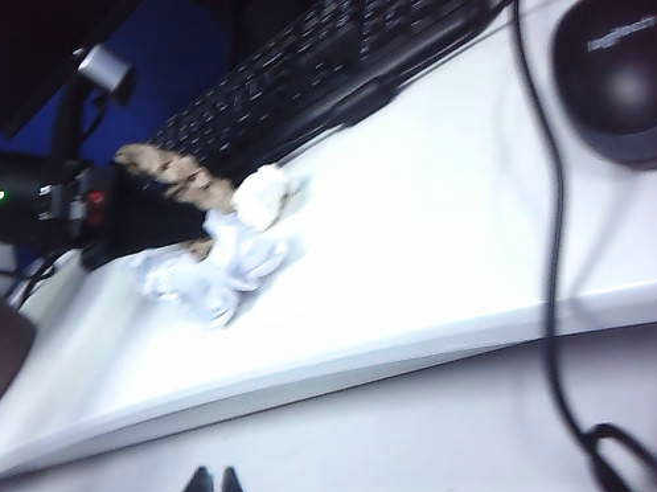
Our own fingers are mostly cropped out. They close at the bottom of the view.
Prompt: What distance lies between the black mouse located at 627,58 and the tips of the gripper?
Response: I'd put it at 174 mm.

